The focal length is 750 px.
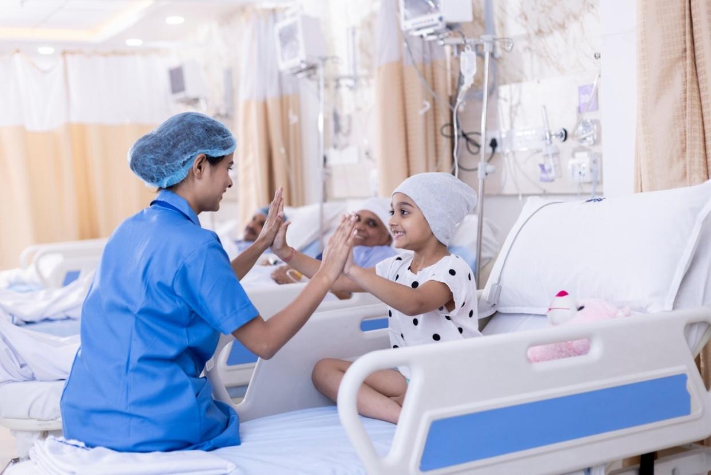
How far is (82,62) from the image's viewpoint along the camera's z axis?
6.14 metres

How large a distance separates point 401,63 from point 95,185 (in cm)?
344

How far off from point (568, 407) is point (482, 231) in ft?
5.76

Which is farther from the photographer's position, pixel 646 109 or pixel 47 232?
pixel 47 232

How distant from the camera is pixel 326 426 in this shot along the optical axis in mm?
1827

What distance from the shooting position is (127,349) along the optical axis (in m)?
1.47

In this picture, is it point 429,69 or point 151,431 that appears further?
point 429,69

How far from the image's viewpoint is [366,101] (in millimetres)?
4430

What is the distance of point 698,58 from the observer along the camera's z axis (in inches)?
82.4

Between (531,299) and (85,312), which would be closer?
(85,312)

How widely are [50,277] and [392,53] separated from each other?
227cm

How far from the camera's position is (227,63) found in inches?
236

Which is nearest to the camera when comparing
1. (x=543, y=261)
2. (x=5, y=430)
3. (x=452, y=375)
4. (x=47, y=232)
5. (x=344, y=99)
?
(x=452, y=375)

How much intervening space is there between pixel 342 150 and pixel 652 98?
8.64ft

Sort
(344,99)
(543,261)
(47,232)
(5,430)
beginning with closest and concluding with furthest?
(543,261) < (5,430) < (344,99) < (47,232)

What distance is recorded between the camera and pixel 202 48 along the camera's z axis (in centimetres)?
634

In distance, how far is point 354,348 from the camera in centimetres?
213

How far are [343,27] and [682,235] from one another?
3221mm

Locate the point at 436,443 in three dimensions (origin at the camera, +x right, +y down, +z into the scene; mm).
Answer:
(150, 380, 1386)

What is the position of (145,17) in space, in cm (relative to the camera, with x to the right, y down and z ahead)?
(-153, -160, 544)

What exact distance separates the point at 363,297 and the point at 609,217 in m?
0.95

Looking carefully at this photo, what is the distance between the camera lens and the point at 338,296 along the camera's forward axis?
129 inches

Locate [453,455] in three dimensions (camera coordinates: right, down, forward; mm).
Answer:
(184, 408, 1401)
